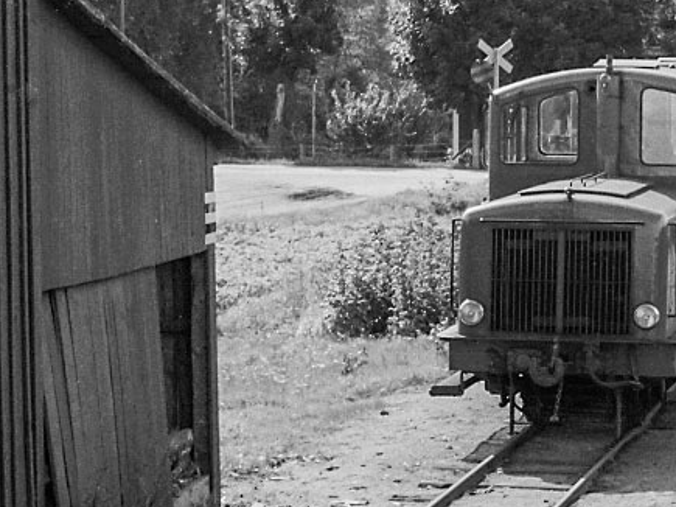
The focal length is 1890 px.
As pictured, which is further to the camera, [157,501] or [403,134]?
[403,134]

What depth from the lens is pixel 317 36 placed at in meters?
58.8

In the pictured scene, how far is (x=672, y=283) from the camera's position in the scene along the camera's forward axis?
1466 centimetres

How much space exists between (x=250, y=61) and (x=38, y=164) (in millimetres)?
50393

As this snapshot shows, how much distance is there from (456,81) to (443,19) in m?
1.69

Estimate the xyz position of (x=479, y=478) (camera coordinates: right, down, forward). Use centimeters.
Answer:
(102, 163, 1366)

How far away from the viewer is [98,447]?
35.8 feet

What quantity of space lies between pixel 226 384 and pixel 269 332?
6295 mm

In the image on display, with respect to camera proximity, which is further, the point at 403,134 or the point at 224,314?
the point at 403,134

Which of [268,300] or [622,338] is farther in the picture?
[268,300]

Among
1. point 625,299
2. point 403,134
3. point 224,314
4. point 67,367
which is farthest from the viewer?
point 403,134

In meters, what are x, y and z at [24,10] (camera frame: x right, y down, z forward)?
(-1.62, -1.26, 10.06)

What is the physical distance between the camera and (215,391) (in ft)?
41.0

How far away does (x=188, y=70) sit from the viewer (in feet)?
225

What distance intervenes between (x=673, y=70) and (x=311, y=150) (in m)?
41.2

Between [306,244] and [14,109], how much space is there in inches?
924

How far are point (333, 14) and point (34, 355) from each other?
4953 cm

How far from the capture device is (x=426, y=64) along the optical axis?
51.5 metres

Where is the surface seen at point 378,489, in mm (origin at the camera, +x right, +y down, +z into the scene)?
(288, 1680, 13502)

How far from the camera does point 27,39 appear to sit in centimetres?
1009

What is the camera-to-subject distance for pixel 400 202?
37.9 meters

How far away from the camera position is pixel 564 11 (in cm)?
4970

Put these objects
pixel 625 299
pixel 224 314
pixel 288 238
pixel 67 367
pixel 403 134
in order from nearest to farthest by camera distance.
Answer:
pixel 67 367, pixel 625 299, pixel 224 314, pixel 288 238, pixel 403 134
